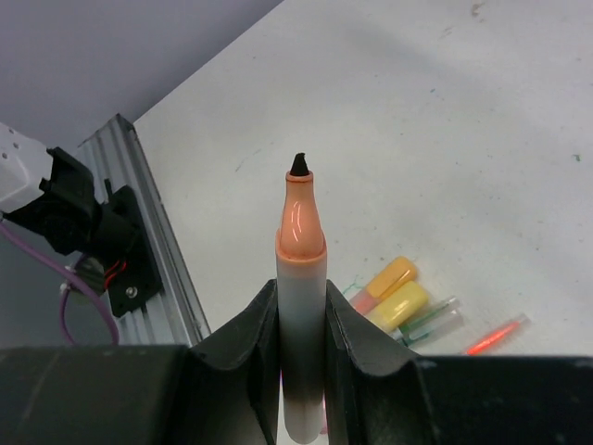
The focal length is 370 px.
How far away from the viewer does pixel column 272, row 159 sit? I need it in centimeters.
Around 45.6 cm
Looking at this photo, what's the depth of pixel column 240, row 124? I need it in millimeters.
Around 511 mm
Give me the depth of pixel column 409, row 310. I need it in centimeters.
Around 29.5 cm
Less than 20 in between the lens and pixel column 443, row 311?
Yep
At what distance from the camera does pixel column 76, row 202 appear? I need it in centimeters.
Around 37.3 cm
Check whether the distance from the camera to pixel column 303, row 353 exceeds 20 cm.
Nope
